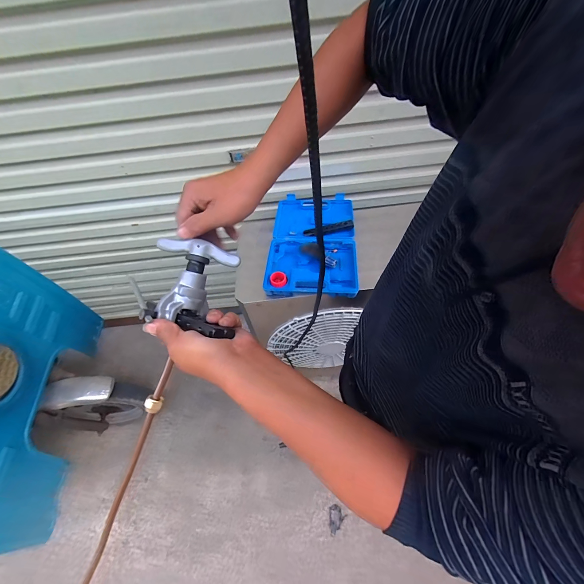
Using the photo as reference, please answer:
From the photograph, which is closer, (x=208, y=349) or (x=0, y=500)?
(x=208, y=349)

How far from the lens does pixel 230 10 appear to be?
0.594 m

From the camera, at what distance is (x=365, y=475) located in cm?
25.5

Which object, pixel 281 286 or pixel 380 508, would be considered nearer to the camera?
pixel 380 508

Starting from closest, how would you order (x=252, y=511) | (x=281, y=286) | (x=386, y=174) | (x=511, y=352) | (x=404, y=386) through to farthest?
(x=511, y=352) < (x=404, y=386) < (x=281, y=286) < (x=386, y=174) < (x=252, y=511)

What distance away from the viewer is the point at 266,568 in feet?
3.556

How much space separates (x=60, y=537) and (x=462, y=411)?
1819 mm

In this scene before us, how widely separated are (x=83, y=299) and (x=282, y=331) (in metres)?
1.316

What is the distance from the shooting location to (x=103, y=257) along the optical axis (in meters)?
1.411

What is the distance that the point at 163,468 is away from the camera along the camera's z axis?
1.324m

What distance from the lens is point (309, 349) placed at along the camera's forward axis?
3.577ft

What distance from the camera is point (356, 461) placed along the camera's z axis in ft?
0.855

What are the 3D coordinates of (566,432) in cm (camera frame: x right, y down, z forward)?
(18.2, 9.3, 17.7)

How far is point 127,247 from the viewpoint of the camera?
135.0cm

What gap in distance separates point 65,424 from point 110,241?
0.822 metres

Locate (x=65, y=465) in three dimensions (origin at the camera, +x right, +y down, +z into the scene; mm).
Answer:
(-846, 648, 1001)

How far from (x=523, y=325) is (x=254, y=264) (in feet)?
4.306

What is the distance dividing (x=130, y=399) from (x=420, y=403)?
50.76 inches

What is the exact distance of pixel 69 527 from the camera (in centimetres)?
122.4

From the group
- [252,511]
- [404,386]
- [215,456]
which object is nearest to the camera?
[404,386]

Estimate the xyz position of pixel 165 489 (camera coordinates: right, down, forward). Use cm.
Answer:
(-60.4, 94.0, 127.6)

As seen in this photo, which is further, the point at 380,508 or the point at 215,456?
the point at 215,456

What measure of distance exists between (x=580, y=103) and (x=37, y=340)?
1.494 metres
